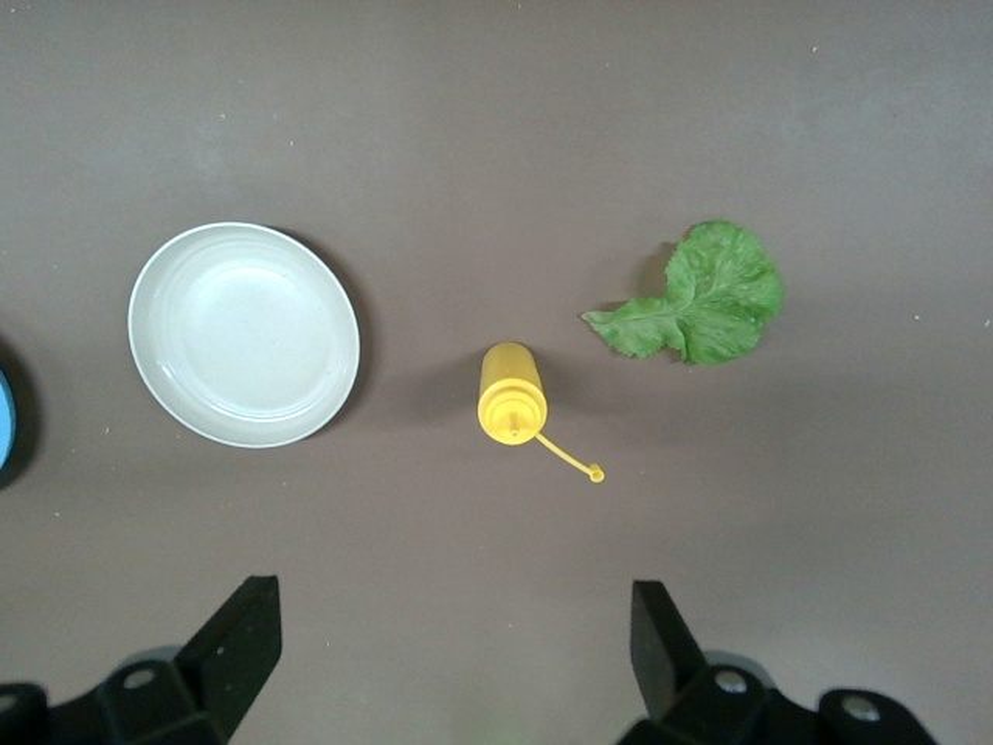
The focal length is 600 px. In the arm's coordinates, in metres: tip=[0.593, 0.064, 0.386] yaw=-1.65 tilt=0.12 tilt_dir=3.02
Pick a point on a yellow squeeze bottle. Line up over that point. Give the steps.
Yellow squeeze bottle: pixel (512, 395)
Going straight down, the gripper lands at: (486, 341)
Gap right in the image ≈ 0.020 m
Gap up in the image ≈ -0.010 m
Image right, in the arm's axes = (cos(yaw), sin(yaw)) = (cos(-1.65), sin(-1.65)) = (-0.079, -0.997)
Image up, in the arm's axes = (-sin(yaw), cos(yaw)) = (0.997, -0.079)
Move = gap right * image right + gap up * image up = 0.020 * (-0.079, -0.997) + (-0.010) * (0.997, -0.079) = (-0.012, -0.019) m
Target = tip + move = (0.593, 0.064) + (-0.012, -0.019) = (0.581, 0.045) m
Length of the move = sqrt((-0.012)^2 + (-0.019)^2) = 0.022 m
Lined up before moving (within 0.02 m)? 0.022 >= 0.02, so no
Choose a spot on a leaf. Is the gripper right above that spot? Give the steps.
Leaf: pixel (716, 309)
Going straight down, the gripper lands at: (486, 341)
Gap right in the image ≈ 0.200 m
Gap up in the image ≈ 0.030 m
Image right, in the arm's axes = (cos(yaw), sin(yaw)) = (cos(-1.65), sin(-1.65)) = (-0.079, -0.997)
Image up, in the arm's axes = (-sin(yaw), cos(yaw)) = (0.997, -0.079)
Move = gap right * image right + gap up * image up = 0.200 * (-0.079, -0.997) + 0.030 * (0.997, -0.079) = (0.014, -0.202) m
Target = tip + move = (0.593, 0.064) + (0.014, -0.202) = (0.607, -0.138) m
Length of the move = sqrt(0.014^2 + (-0.202)^2) = 0.202 m
Lined up (within 0.02 m)? 0.202 >= 0.02, so no
